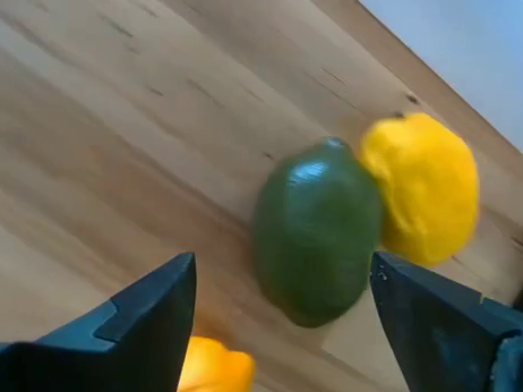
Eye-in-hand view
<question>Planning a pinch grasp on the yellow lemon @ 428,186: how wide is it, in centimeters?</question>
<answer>4.0 cm.</answer>
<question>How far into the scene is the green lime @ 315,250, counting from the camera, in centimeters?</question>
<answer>13.7 cm.</answer>
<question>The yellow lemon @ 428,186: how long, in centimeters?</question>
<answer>6.4 cm.</answer>
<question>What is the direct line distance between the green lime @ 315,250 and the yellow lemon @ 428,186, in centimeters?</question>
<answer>5.1 cm.</answer>
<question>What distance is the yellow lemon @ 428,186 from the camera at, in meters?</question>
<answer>0.143 m.</answer>
